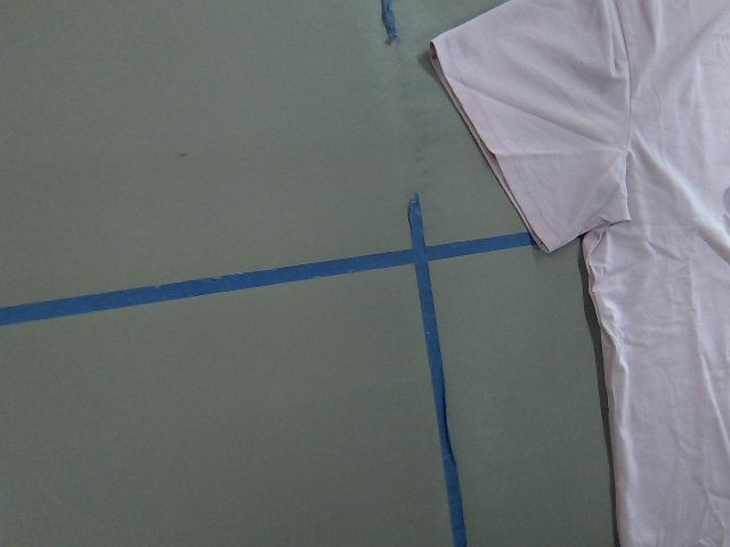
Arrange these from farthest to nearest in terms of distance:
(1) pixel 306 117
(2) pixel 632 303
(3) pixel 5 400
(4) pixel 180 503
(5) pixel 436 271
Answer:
(2) pixel 632 303 → (5) pixel 436 271 → (1) pixel 306 117 → (4) pixel 180 503 → (3) pixel 5 400

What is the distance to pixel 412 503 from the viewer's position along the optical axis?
0.351 metres

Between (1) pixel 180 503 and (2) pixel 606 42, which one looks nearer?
(1) pixel 180 503

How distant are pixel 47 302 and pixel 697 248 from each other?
0.466 meters

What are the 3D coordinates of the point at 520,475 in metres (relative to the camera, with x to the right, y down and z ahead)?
(0.110, 0.141, 0.375)

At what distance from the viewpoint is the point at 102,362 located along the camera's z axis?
0.300 metres

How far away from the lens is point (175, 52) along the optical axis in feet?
1.040

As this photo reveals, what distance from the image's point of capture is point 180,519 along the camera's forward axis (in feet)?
1.013

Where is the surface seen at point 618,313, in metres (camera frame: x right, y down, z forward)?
(0.192, 0.028, 0.402)

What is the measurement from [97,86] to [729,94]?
487 millimetres

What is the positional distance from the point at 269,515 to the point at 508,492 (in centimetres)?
16.5

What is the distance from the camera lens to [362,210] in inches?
13.70

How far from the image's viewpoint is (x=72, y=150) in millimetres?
299

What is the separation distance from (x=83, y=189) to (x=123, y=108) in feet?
0.172

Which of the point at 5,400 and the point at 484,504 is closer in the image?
the point at 5,400

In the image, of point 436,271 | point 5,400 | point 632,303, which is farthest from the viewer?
point 632,303

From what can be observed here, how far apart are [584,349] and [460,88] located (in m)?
0.211

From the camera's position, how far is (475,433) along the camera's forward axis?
366mm

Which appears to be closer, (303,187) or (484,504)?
(303,187)

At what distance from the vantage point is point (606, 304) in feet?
1.308

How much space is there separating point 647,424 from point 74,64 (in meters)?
0.461

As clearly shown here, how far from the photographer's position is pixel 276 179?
13.08 inches

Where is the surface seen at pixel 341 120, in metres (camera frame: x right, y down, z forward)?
(-0.016, -0.102, 0.346)
